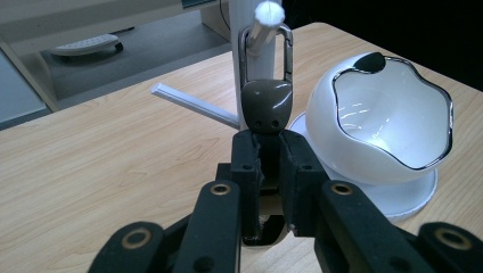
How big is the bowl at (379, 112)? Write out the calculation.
Physical size ≈ 13.6 cm
Opposite edges: (305, 118), (452, 118)
Size in the image = 452 - 305 = 147 px
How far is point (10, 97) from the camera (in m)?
1.103
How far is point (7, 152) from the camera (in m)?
0.316
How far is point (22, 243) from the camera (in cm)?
23.7
